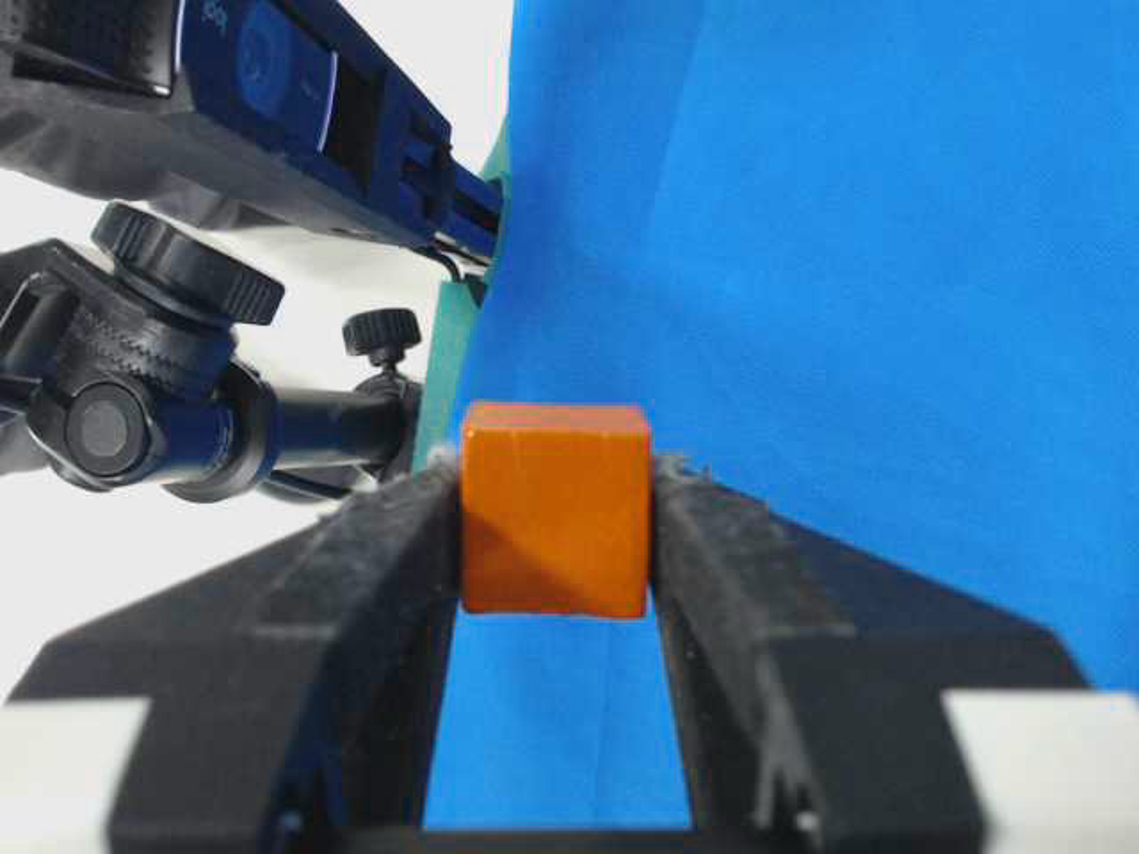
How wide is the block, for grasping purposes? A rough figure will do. 23 millimetres.
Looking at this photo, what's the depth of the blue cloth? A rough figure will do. 363 millimetres.
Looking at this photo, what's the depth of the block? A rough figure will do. 142 millimetres.
